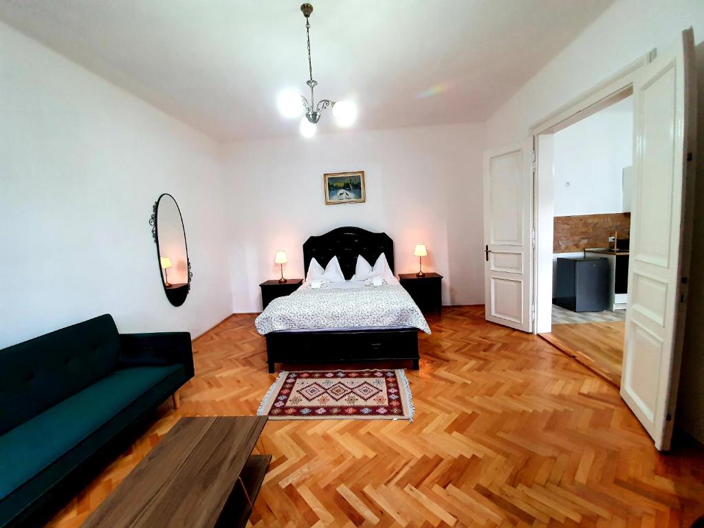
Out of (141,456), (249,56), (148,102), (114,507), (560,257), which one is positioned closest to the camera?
(114,507)

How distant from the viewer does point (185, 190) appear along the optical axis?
4.04m

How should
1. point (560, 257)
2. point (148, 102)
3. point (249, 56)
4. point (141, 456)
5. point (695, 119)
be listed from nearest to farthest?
point (695, 119) → point (141, 456) → point (249, 56) → point (148, 102) → point (560, 257)

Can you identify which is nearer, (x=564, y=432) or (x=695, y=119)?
(x=695, y=119)

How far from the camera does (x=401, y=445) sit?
198 centimetres

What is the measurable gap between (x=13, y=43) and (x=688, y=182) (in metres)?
4.46

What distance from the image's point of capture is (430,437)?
2.04 metres

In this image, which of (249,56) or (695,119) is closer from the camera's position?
(695,119)

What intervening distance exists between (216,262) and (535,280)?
15.0 ft

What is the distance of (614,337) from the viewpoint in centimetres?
350

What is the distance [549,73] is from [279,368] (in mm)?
4123

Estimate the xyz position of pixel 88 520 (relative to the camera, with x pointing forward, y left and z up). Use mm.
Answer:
(1151, 1021, -992)

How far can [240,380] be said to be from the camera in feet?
9.66

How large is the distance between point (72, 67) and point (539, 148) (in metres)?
4.63

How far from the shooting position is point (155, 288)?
3371mm

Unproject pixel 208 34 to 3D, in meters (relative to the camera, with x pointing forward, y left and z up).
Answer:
(2.28, 1.10, 1.76)

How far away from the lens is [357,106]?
3770mm

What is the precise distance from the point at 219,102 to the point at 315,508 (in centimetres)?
395

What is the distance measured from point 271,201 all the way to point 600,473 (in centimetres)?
494

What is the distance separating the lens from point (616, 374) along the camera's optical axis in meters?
2.67

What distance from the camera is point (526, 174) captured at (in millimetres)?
3492

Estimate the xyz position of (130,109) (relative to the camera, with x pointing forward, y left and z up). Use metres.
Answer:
(3.19, 2.38, 1.65)

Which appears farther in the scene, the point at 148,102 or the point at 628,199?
the point at 628,199
